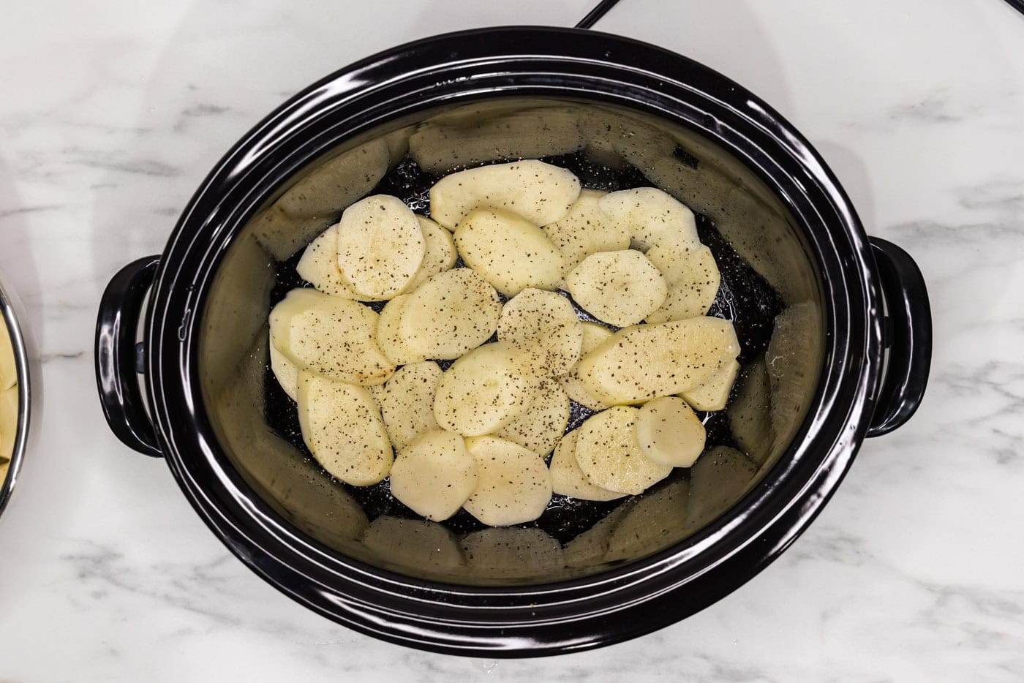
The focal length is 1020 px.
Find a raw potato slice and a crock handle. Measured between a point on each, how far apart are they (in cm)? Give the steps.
Raw potato slice: pixel (657, 358), depth ≈ 54.6 cm
Crock handle: pixel (125, 357), depth ≈ 49.1 cm
Difference across the image ≈ 26.4 cm
Depth difference = 54.6 − 49.1 = 5.5 cm
Total distance = √(difference across the image² + depth difference²) = √(26.4² + 5.5²) = 27.0 cm
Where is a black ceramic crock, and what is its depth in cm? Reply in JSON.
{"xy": [588, 599], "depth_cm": 48.1}
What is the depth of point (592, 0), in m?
0.56
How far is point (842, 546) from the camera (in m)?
0.59
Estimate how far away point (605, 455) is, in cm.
55.9
